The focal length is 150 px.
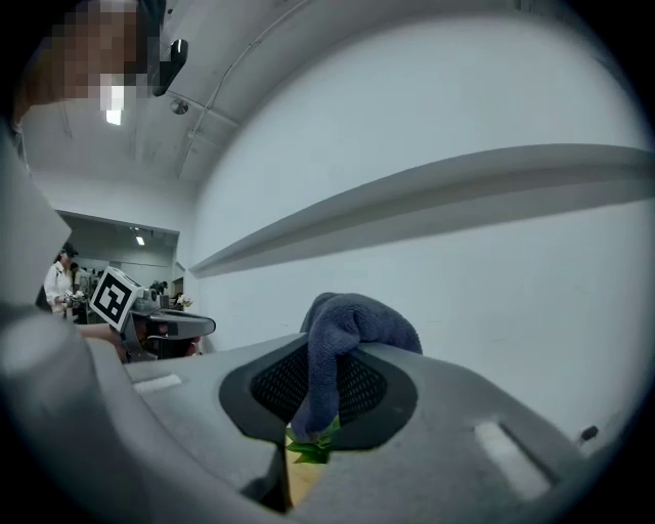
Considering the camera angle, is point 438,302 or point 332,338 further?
point 438,302

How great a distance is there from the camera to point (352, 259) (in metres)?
0.612

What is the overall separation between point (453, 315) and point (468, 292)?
0.085 m

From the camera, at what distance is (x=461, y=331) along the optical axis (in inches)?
14.27

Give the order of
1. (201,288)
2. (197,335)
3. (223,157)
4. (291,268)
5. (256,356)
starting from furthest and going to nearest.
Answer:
(201,288)
(223,157)
(291,268)
(197,335)
(256,356)

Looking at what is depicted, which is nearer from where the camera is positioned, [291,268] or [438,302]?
[438,302]

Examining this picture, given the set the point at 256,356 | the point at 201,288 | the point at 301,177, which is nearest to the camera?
the point at 256,356

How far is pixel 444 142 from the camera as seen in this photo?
11.80 inches

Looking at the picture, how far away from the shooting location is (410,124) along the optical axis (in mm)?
356

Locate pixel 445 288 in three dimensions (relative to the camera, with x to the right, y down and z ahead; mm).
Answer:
(378, 94, 410)

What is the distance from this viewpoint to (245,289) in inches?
43.24

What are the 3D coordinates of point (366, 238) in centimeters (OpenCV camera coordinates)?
(16.0, -7.4, 58.4)

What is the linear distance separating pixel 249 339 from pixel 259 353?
125.2 cm

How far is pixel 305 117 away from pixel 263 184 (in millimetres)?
441

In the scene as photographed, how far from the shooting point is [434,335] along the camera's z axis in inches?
16.12

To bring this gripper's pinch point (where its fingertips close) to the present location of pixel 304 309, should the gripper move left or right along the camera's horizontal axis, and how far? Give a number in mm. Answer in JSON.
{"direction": "left", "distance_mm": 97}

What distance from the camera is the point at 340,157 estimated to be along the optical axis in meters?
0.495

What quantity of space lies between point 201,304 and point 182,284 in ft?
2.770

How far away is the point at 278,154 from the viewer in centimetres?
73.6

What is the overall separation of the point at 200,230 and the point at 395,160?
2220 millimetres

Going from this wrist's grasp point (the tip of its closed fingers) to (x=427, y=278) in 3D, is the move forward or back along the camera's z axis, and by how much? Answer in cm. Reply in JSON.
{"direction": "forward", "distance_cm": 34.1}

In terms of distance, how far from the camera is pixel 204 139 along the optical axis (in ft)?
4.846

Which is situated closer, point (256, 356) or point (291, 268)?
point (256, 356)

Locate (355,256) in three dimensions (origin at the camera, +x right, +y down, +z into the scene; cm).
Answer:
(11.9, -0.7, 60.5)

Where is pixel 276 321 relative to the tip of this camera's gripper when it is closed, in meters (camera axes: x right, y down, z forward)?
(-0.281, 0.324, 0.745)

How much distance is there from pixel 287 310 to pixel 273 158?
0.860 metres

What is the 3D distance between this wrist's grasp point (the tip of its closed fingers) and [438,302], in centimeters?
48.9
